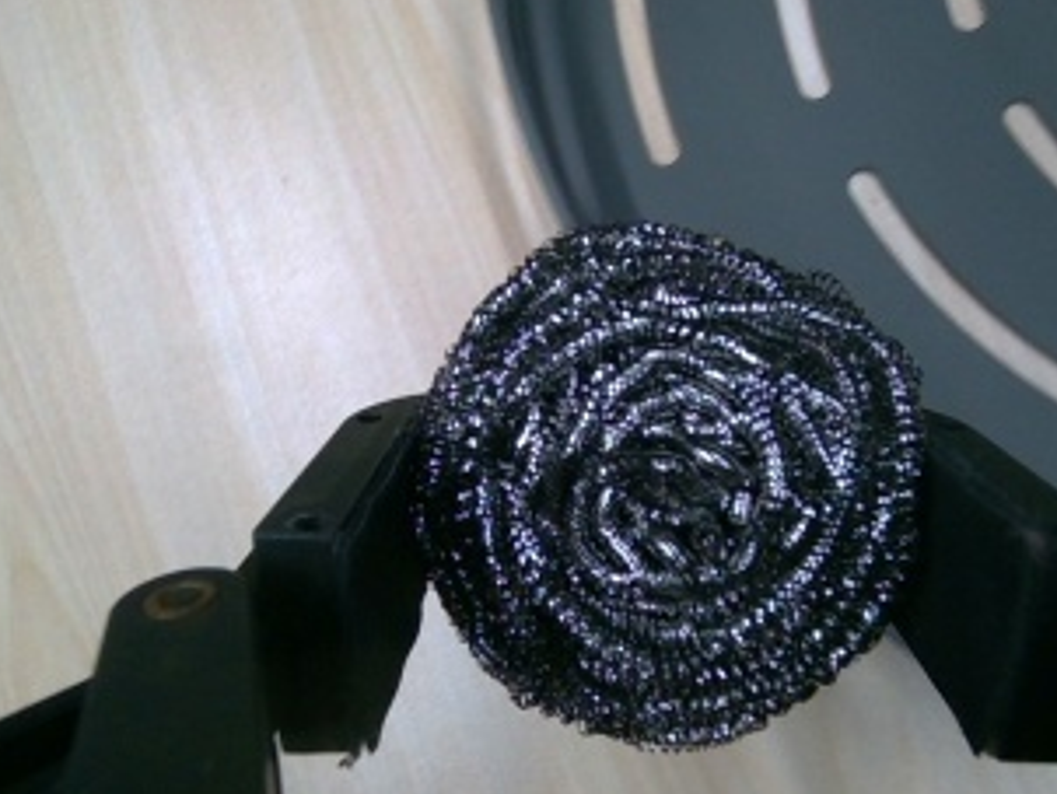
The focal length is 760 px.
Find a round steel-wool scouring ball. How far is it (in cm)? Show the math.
Position in the image: (673, 438)
Endpoints: (598, 733), (734, 244)
Span in the image = √((734 − 598)² + (733 − 244)²) = 508 px
Physical span ≈ 4.8 cm
Depth = focal length × physical span ÷ span in the image = 760 × 4.8 ÷ 508 = 7.2 cm
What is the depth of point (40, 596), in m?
0.20
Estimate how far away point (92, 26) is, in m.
0.21
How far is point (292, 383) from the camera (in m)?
0.20
